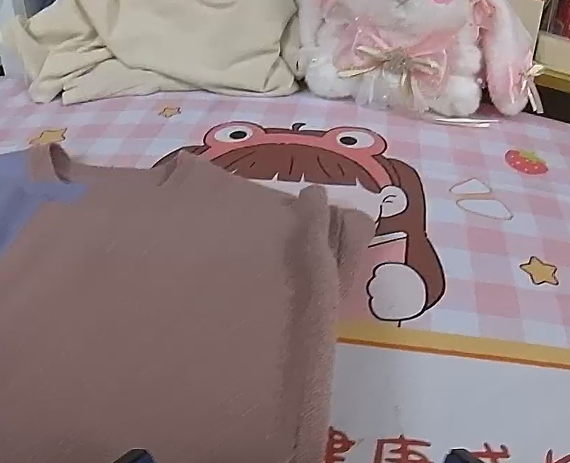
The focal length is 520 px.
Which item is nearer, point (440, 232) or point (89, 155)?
point (440, 232)

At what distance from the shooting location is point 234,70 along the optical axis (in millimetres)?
479

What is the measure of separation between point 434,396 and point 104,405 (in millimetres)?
150

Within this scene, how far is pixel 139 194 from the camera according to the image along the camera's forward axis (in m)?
0.324

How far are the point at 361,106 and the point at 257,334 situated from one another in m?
0.289

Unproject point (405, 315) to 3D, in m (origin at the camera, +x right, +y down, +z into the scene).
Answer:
(0.063, 0.043, 0.268)

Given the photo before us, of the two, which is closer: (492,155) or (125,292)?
(125,292)

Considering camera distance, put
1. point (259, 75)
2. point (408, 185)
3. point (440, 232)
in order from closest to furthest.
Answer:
point (440, 232) < point (408, 185) < point (259, 75)

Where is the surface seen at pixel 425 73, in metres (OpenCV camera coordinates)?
(0.119, -0.140, 0.431)

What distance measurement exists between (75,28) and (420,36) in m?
0.350

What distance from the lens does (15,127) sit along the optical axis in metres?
0.462

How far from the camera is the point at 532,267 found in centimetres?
30.0

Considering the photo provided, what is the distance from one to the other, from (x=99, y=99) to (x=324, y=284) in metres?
0.349

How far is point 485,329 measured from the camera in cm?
26.0

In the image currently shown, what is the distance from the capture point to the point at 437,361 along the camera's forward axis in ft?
0.800

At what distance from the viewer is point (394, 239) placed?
12.46 inches

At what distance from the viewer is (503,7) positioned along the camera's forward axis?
39.7 cm

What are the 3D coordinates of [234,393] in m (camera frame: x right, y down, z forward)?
(-0.022, 0.069, 0.217)

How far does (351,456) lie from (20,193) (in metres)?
0.280

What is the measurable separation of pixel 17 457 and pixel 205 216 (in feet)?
0.553

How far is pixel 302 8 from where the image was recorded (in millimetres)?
461

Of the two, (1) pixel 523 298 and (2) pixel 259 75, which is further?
(2) pixel 259 75

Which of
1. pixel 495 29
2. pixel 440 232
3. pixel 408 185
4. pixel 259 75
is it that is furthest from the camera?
pixel 259 75
